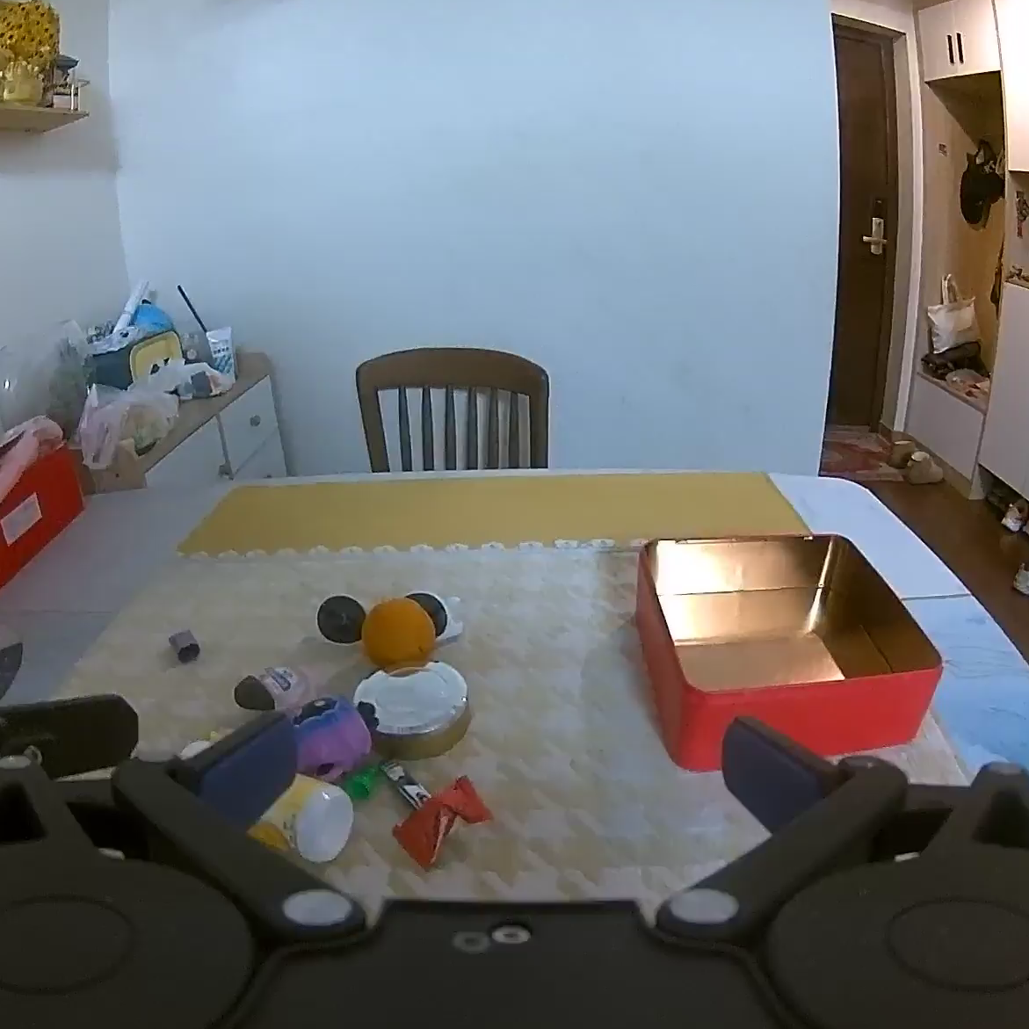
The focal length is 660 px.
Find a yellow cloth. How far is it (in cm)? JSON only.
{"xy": [500, 509], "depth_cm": 69.6}
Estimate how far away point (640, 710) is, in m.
0.427
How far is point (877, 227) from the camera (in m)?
2.443
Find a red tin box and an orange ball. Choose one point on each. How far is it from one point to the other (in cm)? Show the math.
Red tin box: at (783, 632), depth ≈ 50.1 cm
Orange ball: at (397, 635), depth ≈ 45.0 cm
Gap in the image plane ≈ 30.1 cm
Depth gap = 50.1 - 45.0 = 5.1 cm
Distance = √(gap in the image plane² + depth gap²) = √(30.1² + 5.1²) = 30.5 cm
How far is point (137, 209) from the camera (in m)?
1.152
